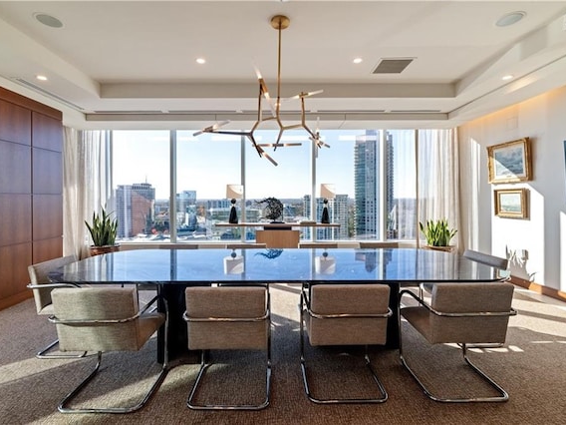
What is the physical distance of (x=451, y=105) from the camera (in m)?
4.63

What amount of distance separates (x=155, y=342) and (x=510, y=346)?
3223 millimetres

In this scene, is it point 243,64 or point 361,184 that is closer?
point 243,64

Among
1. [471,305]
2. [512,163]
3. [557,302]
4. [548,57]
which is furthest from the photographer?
[512,163]

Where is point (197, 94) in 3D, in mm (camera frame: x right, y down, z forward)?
(-1175, -1628, 4176)

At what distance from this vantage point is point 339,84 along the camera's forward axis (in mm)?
4202

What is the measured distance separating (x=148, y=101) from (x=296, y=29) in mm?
2495

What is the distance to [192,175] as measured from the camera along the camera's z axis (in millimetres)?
6353

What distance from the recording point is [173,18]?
8.75 feet

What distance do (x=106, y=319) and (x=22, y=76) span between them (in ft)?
10.8

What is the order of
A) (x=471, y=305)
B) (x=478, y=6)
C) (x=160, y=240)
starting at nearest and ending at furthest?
(x=471, y=305), (x=478, y=6), (x=160, y=240)

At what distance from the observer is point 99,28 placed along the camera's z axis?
110 inches

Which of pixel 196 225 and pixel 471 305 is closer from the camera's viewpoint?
pixel 471 305

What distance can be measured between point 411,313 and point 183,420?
1.72 metres

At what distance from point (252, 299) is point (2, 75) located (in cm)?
394

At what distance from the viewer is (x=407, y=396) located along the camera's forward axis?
2.02m

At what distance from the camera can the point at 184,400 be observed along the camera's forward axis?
6.49 ft

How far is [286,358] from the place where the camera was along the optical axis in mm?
2498

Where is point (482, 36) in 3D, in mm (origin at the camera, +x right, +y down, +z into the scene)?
(1923, -1694, 2927)

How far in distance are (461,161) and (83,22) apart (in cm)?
617

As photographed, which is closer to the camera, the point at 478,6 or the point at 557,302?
the point at 478,6

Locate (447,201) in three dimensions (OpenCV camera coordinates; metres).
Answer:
(3.23, -0.22, 5.96)

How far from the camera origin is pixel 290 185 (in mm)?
6313
